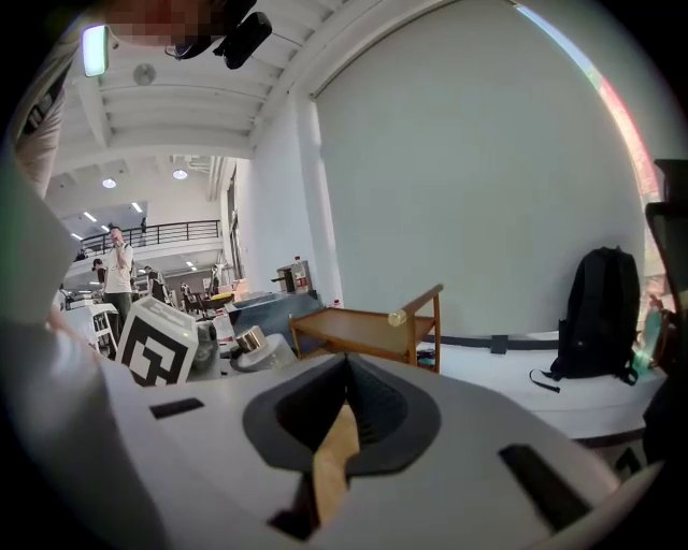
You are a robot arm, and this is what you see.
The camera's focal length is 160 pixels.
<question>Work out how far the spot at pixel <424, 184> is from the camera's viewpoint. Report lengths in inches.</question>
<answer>28.1 inches</answer>
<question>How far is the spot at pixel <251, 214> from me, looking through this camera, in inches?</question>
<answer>84.0 inches</answer>
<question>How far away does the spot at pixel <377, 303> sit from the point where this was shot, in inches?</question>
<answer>40.7 inches</answer>
